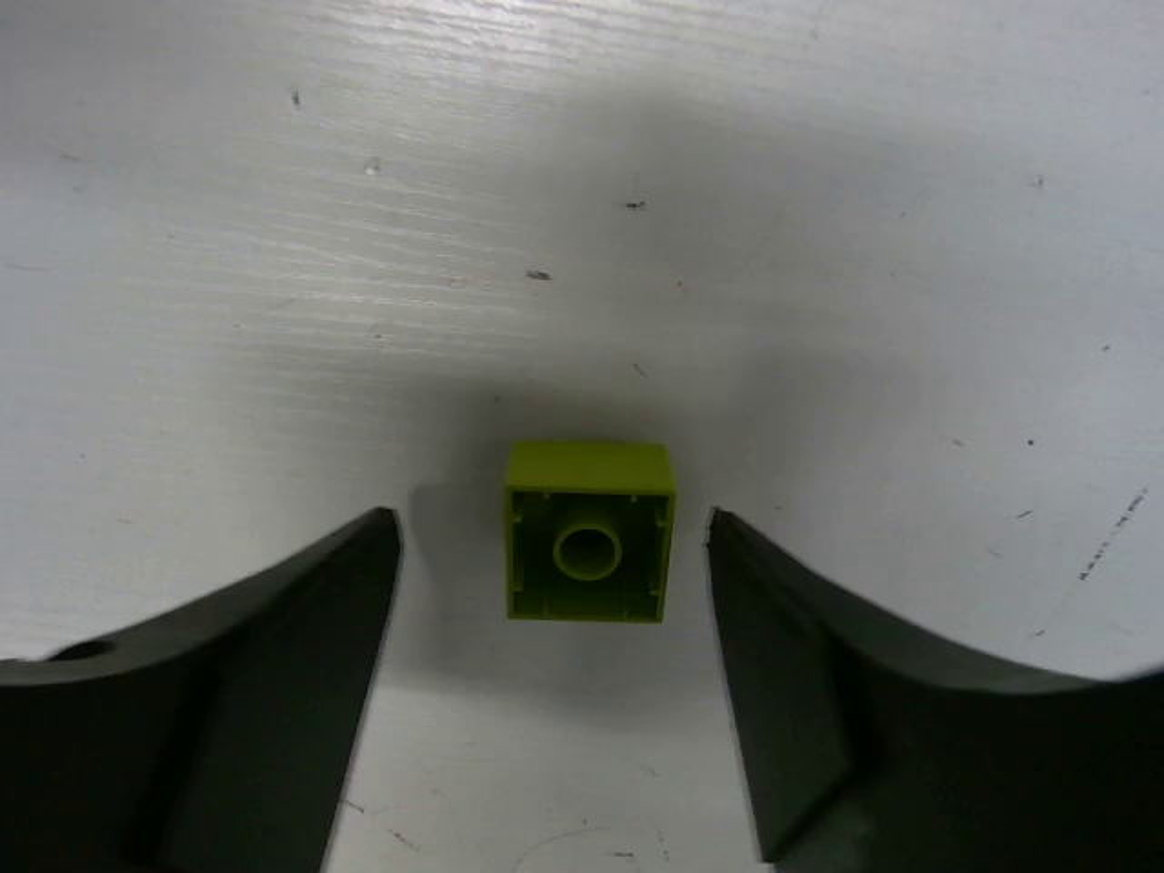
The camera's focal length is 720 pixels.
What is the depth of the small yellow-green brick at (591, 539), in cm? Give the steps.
True span ~ 3.5 cm
Opposite edges: (591, 444), (591, 619)
Apparent span = 619 - 444 = 175 px
Depth = focal length * true span / apparent span = 720 * 3.5 / 175 = 14.4 cm
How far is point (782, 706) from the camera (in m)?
0.095
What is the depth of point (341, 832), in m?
0.208
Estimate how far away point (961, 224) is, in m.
0.131
